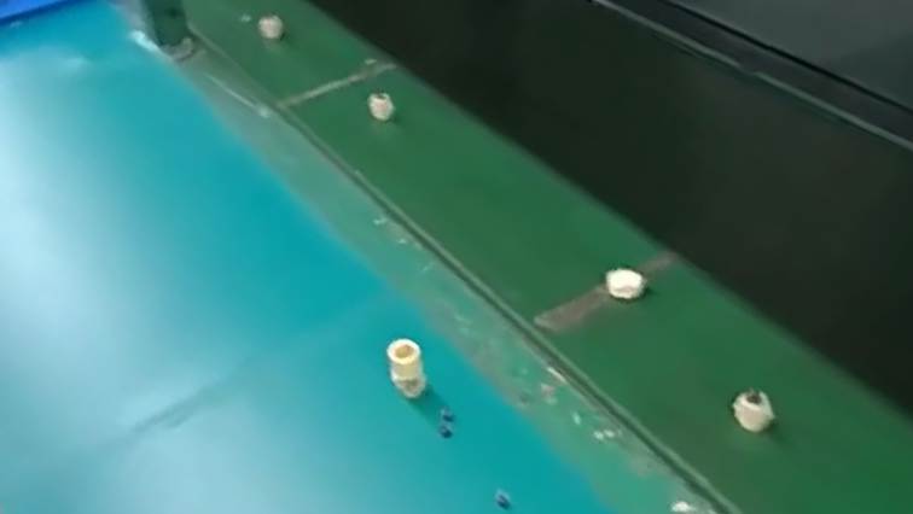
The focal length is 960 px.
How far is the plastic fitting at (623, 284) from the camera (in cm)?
71.0
